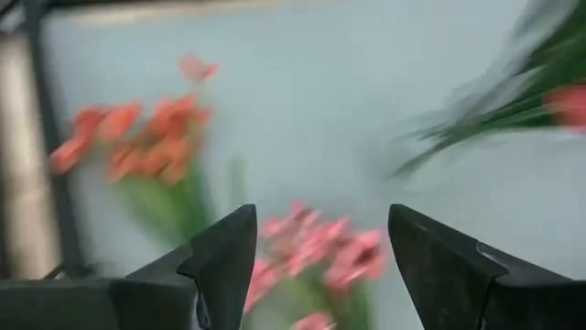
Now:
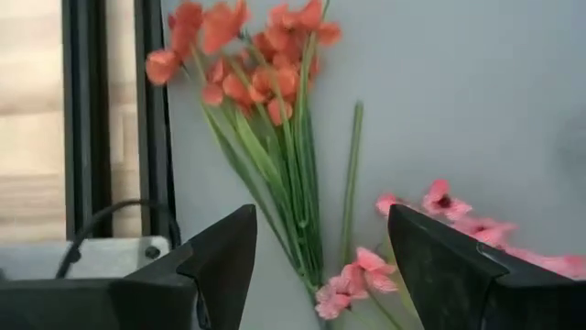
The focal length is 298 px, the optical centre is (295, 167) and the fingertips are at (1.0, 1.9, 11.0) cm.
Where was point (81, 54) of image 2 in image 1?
out of view
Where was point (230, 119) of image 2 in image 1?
[135, 187]
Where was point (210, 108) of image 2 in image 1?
[116, 182]
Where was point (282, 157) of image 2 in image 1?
[183, 206]
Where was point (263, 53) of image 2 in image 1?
[154, 136]
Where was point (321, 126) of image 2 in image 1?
[211, 179]
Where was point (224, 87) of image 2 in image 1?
[124, 165]
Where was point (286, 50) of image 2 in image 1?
[173, 132]
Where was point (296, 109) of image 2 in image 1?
[188, 170]
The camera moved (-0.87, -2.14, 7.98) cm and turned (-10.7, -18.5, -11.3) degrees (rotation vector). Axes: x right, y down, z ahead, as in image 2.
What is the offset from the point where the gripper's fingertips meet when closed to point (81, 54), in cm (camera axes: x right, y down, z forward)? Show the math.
Match in image 1: out of view, so can't triangulate
Depth ≈ 22.3 cm
Right of the camera ≈ -16.3 cm
Down from the camera ≈ -8.6 cm
From the fingertips = (right, down, depth) - fingertips = (-16.3, -8.6, 22.3) - (1.0, 1.9, 11.0) = (-17.3, -10.5, 11.3) cm
Would the fingertips close on that exact spot? no
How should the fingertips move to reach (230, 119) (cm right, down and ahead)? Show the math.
Match in image 1: (135, 187)
Lens distortion: small, but the parallax is too slight for a reliable depth
Depth ≈ 20.6 cm
Right of the camera = (x - centre x) * depth / focal length = (230 - 295) * 20.6 / 298 = -4.5 cm
Down from the camera = (y - centre y) * depth / focal length = (119 - 167) * 20.6 / 298 = -3.3 cm
From the fingertips = (right, down, depth) - fingertips = (-4.5, -3.3, 20.6) - (1.0, 1.9, 11.0) = (-5.5, -5.2, 9.6) cm
Would the fingertips close on that exact spot? no
